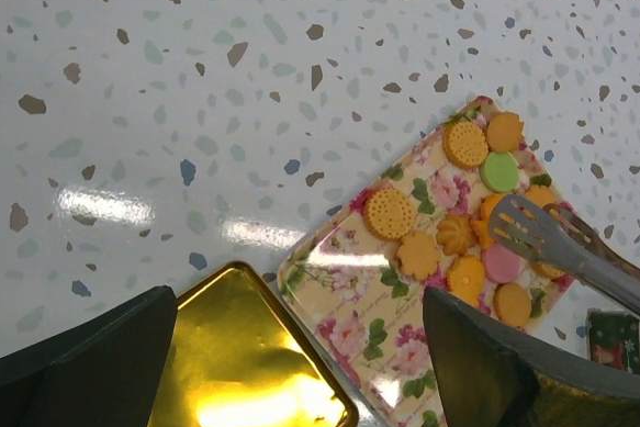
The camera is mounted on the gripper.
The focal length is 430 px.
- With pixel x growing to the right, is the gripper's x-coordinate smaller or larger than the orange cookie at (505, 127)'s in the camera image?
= smaller
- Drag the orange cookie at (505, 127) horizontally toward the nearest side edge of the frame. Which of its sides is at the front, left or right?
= right
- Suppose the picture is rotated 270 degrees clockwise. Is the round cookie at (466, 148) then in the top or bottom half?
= top
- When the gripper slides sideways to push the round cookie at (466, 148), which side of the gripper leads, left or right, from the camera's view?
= right
